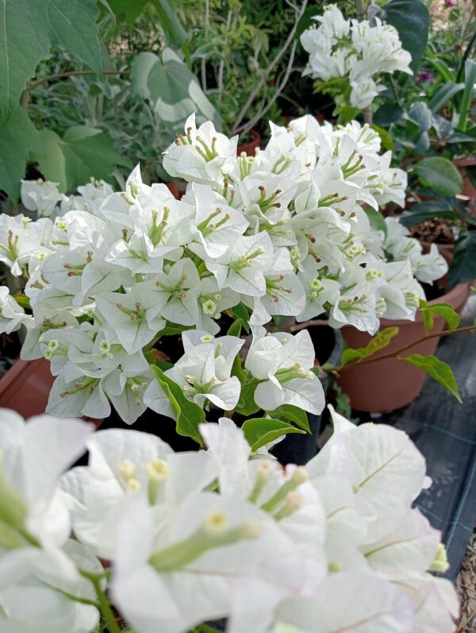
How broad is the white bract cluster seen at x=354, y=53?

Around 0.16 metres

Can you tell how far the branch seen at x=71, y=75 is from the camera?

Around 1.23 metres

